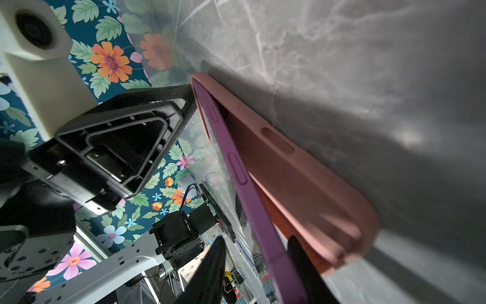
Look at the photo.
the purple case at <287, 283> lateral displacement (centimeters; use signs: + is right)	1
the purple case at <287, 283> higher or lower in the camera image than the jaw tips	lower
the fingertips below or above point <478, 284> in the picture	above
